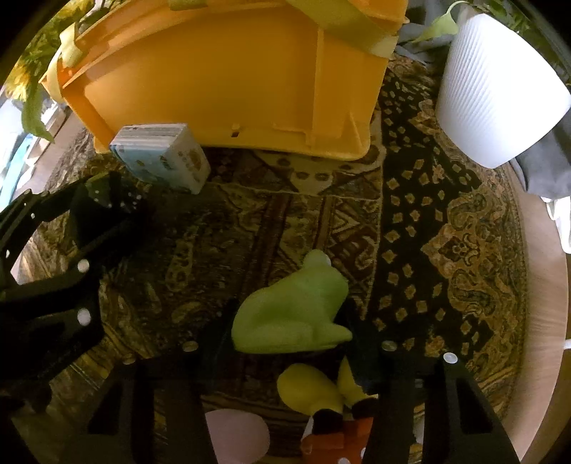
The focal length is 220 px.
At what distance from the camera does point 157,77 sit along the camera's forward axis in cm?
9.7

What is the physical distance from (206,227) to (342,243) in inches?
3.56

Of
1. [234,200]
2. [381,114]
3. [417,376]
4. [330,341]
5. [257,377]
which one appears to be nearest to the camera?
[417,376]

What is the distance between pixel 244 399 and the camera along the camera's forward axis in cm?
10.7

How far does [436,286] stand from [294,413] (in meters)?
0.123

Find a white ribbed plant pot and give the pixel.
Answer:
[495, 97]

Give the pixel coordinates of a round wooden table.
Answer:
(545, 285)

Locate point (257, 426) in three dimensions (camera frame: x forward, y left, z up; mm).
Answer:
(88, 17, -97)

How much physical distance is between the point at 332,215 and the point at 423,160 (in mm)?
105

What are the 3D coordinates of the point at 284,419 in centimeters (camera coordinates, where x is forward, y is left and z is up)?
(10.2, 0.2, -10.5)

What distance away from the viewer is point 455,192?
0.481 ft

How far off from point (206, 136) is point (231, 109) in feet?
0.112

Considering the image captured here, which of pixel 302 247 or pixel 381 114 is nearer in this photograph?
pixel 302 247

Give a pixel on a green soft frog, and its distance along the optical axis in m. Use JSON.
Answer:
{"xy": [292, 314], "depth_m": 0.087}

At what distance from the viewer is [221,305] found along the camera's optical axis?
12.6 centimetres

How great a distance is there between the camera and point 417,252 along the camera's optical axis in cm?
13.2

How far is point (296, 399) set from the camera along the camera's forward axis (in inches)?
3.54

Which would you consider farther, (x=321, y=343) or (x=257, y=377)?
(x=257, y=377)

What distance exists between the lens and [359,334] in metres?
0.082

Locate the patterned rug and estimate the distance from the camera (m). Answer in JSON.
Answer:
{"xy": [428, 232], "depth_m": 0.137}

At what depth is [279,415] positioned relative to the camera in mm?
104
